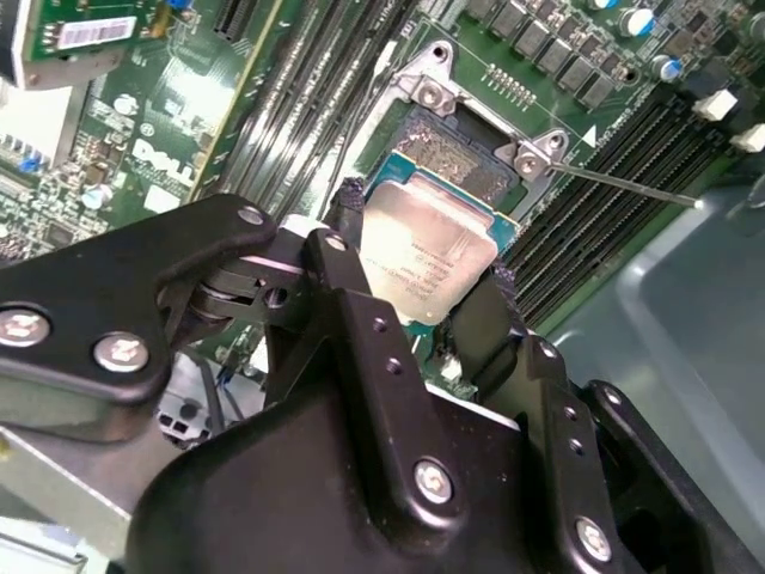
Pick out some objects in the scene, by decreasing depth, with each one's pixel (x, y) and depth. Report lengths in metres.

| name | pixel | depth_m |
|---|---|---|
| white plastic connector | [451, 370] | 0.226 |
| blue and silver capacitor | [95, 197] | 0.203 |
| green circuit board | [158, 133] | 0.192 |
| metal CPU socket | [438, 147] | 0.183 |
| green computer motherboard | [264, 102] | 0.179 |
| black memory slot | [663, 145] | 0.178 |
| white plastic connector | [384, 59] | 0.171 |
| white plastic connector | [752, 140] | 0.160 |
| blue and silver capacitor | [666, 68] | 0.159 |
| white plastic connector | [716, 107] | 0.156 |
| blue and silver capacitor | [632, 22] | 0.153 |
| metal CPU socket | [423, 246] | 0.142 |
| green circuit board | [65, 29] | 0.117 |

